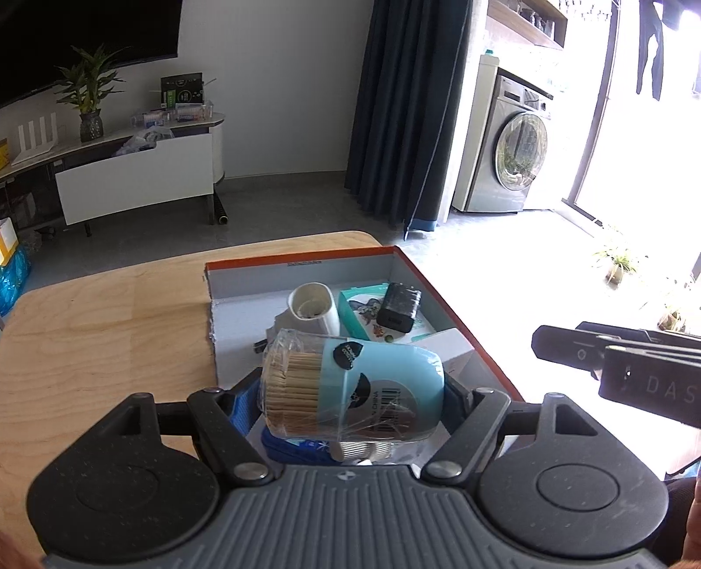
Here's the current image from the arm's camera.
What does the pale-blue toothpick jar measure lengthwise in cm? Leave out the unit.

6.4

How far does the white cup lie from the point of view of this shot in cm? Leave out the unit.

28.2

Depth to the pale-blue toothpick jar, please. Report lengths in cm. Leave out the unit.

10.8

Estimate the distance between the camera and the orange-rimmed cardboard box. Report lengths in cm. Leave out the unit.

32.3

If I drew a straight line from the orange-rimmed cardboard box at pixel column 433, row 308 to the white cup at pixel column 312, row 306, how long would it be in cm? Leave out the unit.

12.4

